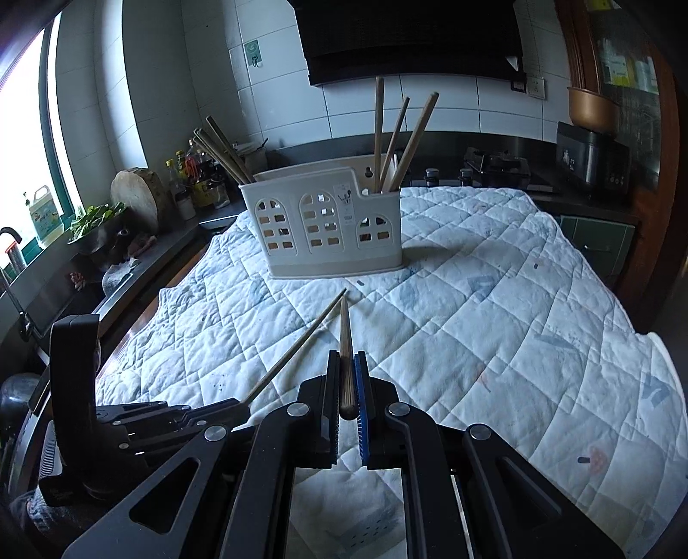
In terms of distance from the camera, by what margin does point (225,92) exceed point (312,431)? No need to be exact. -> 836 mm
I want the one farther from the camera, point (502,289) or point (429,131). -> point (429,131)
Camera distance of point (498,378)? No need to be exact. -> 197 mm
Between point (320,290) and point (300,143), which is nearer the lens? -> point (320,290)
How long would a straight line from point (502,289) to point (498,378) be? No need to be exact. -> 130 mm
